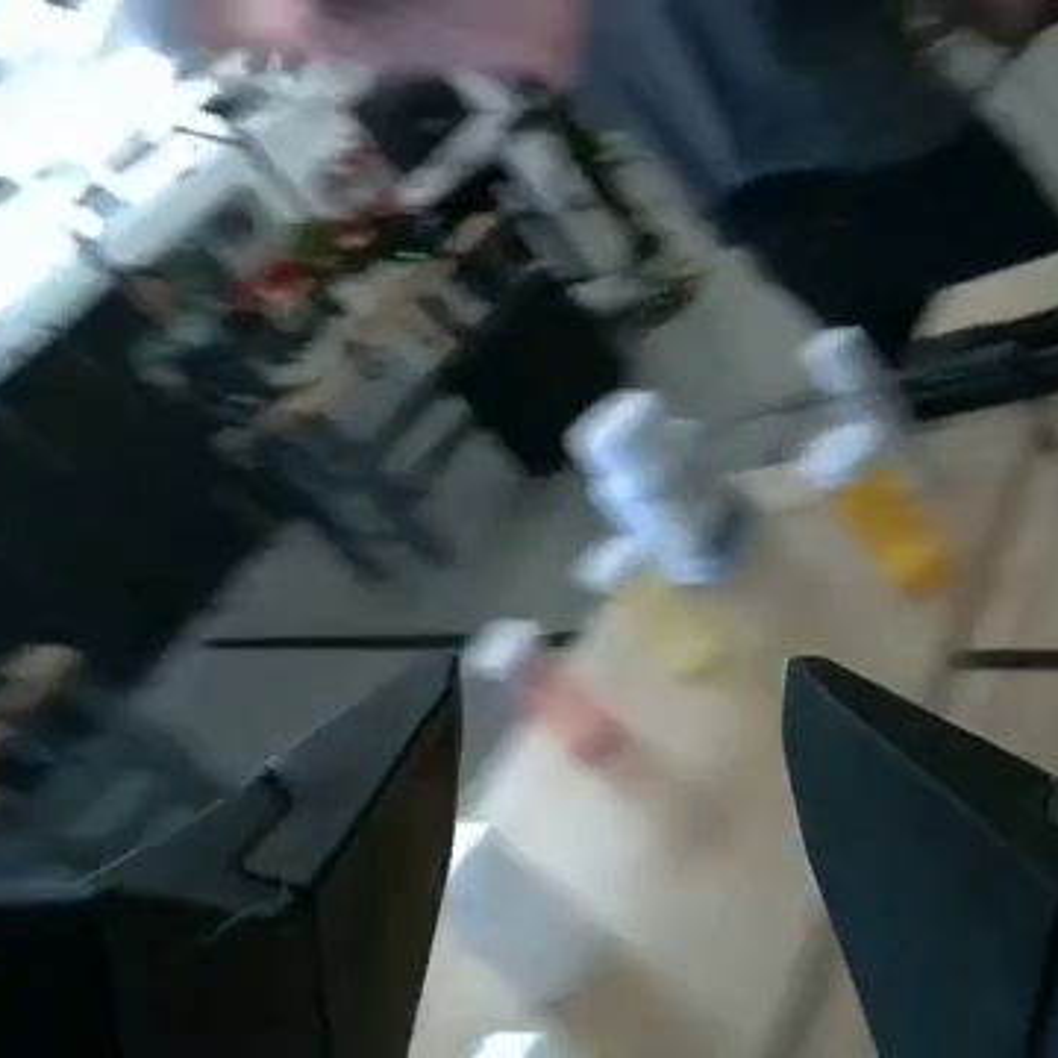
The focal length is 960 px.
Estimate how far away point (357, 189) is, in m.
4.324
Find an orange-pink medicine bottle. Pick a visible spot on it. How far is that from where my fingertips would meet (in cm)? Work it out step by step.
Where the fingertips would meet: pixel (641, 704), depth ≈ 11.0 cm
Orange-pink medicine bottle: pixel (509, 659), depth ≈ 37.6 cm
Forward = object depth − fingertip depth = 37.6 − 11.0 = 26.6 cm
Right of the fingertips ≈ -2.7 cm
Down from the fingertips ≈ 2.9 cm
Distance = √(forward² + right² + down²) = √(26.6² + (-2.7)² + 2.9²) = 26.9 cm
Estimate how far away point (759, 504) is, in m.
0.457
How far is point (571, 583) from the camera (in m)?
2.926
